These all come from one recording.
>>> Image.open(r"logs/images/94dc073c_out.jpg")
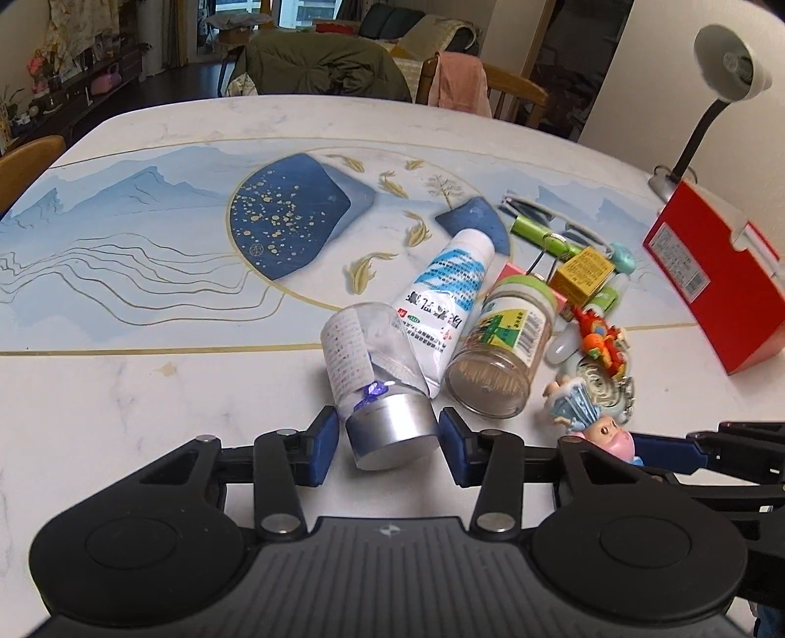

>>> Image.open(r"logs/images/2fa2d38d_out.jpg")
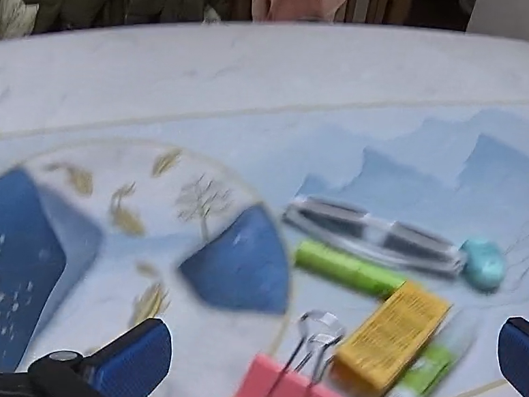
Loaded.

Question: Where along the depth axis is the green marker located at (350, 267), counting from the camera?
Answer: 31.6 cm

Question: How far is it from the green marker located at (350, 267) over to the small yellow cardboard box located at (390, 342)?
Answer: 6.7 cm

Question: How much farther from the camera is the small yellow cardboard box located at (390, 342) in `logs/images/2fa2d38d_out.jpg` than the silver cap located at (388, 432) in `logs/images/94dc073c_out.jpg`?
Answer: 13.0 cm

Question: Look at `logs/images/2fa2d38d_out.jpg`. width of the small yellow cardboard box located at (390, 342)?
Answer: 3.3 cm

